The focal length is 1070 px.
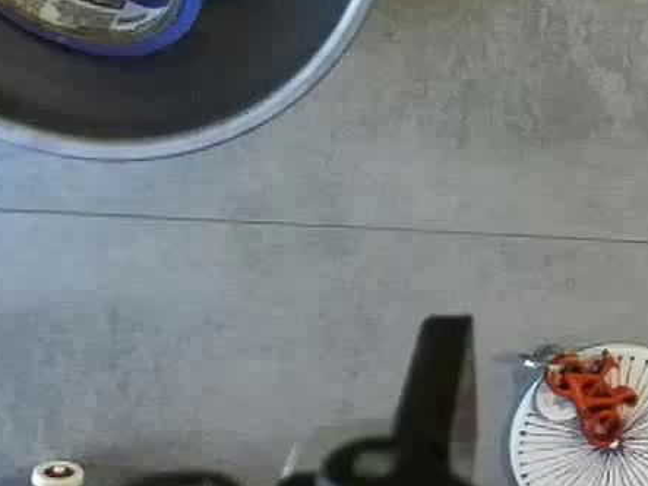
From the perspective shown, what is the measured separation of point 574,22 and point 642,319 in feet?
0.498

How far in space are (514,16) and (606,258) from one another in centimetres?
12.5

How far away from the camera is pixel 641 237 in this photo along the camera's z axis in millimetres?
502

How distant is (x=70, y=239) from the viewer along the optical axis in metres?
0.503

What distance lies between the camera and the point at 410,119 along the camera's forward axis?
0.484m

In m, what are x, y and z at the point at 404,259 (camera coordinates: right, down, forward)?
(0.038, 0.008, 0.505)

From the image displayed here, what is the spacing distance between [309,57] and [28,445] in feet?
0.784

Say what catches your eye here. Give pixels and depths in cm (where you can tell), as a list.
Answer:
- small red key chain (594, 397)
- disc (628, 482): 53.4 cm

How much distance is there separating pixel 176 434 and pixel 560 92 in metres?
0.241

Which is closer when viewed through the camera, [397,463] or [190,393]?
[397,463]

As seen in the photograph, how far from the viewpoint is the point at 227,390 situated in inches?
20.65

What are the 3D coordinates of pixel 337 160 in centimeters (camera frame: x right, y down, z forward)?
(0.7, -3.7, 49.0)

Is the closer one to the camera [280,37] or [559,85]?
[280,37]

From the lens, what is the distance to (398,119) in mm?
484

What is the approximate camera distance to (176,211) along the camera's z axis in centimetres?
49.8

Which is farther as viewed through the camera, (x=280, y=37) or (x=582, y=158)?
(x=582, y=158)

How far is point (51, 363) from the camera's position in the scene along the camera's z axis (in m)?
0.521

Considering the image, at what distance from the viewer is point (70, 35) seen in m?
0.439
